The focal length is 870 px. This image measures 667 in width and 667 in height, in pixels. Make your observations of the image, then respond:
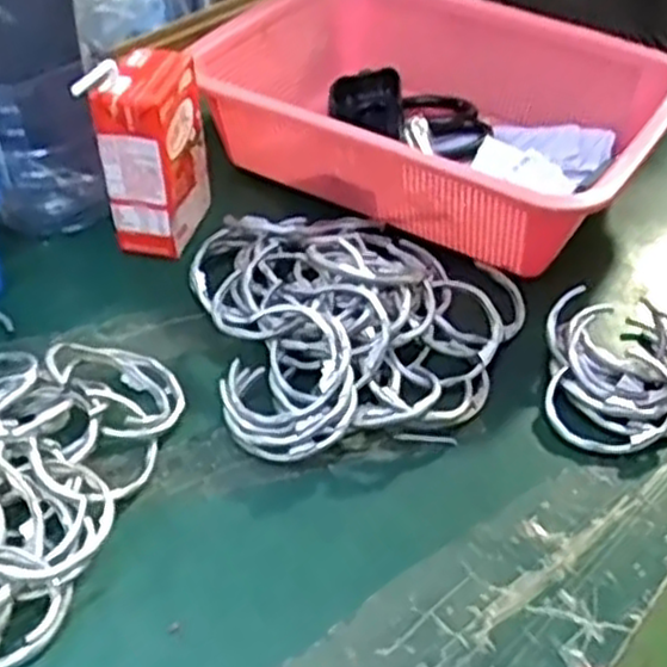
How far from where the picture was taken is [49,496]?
39.2 cm

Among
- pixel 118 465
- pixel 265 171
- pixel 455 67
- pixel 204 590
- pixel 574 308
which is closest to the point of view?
pixel 204 590

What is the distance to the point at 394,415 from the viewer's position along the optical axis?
43.2 centimetres

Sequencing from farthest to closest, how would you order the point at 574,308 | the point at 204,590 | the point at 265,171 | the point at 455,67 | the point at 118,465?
the point at 455,67 → the point at 265,171 → the point at 574,308 → the point at 118,465 → the point at 204,590

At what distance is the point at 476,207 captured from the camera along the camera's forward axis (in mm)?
520

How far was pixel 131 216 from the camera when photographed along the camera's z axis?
0.535m

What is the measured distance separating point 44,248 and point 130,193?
75 millimetres

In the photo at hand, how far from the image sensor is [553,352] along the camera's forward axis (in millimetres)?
476

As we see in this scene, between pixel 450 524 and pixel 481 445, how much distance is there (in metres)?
0.051

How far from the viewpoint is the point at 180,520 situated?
0.409 m

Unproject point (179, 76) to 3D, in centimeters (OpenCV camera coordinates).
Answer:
(-8.8, -14.7, 50.4)

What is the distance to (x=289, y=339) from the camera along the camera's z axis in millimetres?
466

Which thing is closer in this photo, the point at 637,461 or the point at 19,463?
the point at 19,463

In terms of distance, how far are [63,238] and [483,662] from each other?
36.9cm

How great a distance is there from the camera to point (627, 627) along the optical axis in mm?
374

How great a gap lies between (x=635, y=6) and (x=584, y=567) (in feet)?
1.894

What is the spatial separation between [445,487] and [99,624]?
0.172 m

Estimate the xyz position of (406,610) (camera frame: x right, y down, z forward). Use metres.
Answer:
(0.032, 0.121, 0.377)

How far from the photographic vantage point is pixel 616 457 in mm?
439

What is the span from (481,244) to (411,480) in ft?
0.577

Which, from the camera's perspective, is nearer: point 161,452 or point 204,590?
point 204,590

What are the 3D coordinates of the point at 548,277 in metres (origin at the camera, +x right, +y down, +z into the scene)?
(0.137, -0.036, 0.555)
